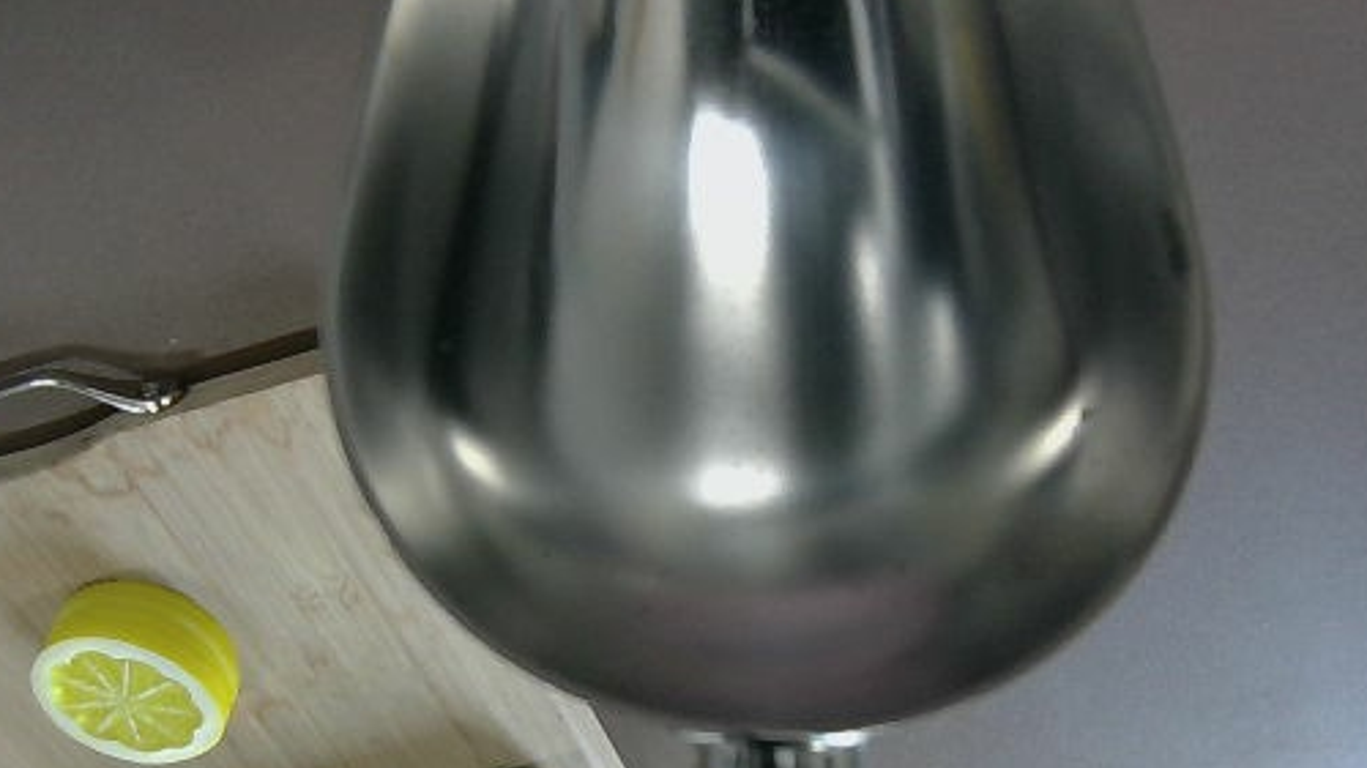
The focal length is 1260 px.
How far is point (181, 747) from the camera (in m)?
0.405
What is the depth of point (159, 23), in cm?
29.6
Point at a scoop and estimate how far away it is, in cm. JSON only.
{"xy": [764, 332], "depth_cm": 10.5}
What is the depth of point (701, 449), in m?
0.107
